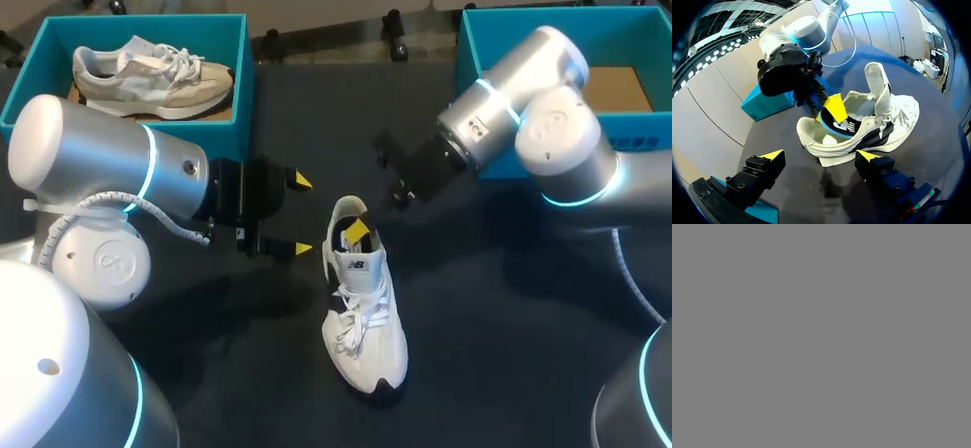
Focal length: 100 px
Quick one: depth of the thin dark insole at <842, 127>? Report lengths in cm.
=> 15.1
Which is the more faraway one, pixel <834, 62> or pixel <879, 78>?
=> pixel <834, 62>
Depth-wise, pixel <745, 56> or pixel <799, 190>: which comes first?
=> pixel <799, 190>
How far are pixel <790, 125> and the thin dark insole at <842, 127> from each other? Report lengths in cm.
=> 25.4
